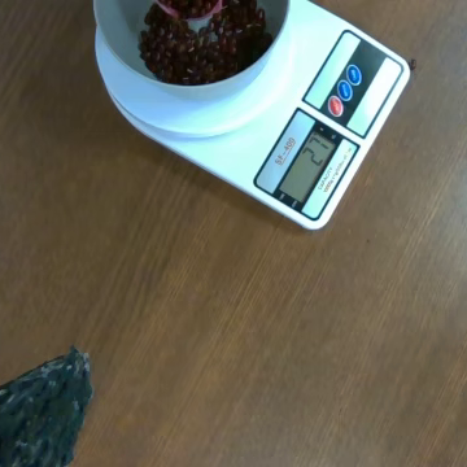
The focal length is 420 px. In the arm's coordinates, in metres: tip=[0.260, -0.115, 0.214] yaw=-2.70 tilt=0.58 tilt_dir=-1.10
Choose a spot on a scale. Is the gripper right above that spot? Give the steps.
Scale: at (282, 136)
Spot straight below the gripper: (295, 317)
Error right in the picture ≈ -0.011 m
Error up in the picture ≈ 0.133 m
Picture right, in the arm's axes = (cos(yaw), sin(yaw)) = (cos(-2.70), sin(-2.70)) = (-0.904, -0.427)
Picture up, in the arm's axes = (-sin(yaw), cos(yaw)) = (0.427, -0.904)
Move = error right × picture right + error up × picture up = -0.011 × (-0.904, -0.427) + 0.133 × (0.427, -0.904) = (0.067, -0.116) m
New position = tip + move = (0.260, -0.115) + (0.067, -0.116) = (0.327, -0.231) m
Distance to move = √(0.067² + (-0.116)²) = 0.134 m
Lined up (within 0.02 m)? 0.134 ≥ 0.02, so no
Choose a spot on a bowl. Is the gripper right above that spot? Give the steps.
Bowl: at (123, 36)
Spot straight below the gripper: (295, 317)
Error right in the picture ≈ -0.115 m
Error up in the picture ≈ 0.184 m
Picture right, in the arm's axes = (cos(yaw), sin(yaw)) = (cos(-2.70), sin(-2.70)) = (-0.904, -0.427)
Picture up, in the arm's axes = (-sin(yaw), cos(yaw)) = (0.427, -0.904)
Move = error right × picture right + error up × picture up = -0.115 × (-0.904, -0.427) + 0.184 × (0.427, -0.904) = (0.183, -0.117) m
New position = tip + move = (0.260, -0.115) + (0.183, -0.117) = (0.443, -0.232) m
Distance to move = √(0.183² + (-0.117)²) = 0.217 m
Lined up (within 0.02 m)? 0.217 ≥ 0.02, so no
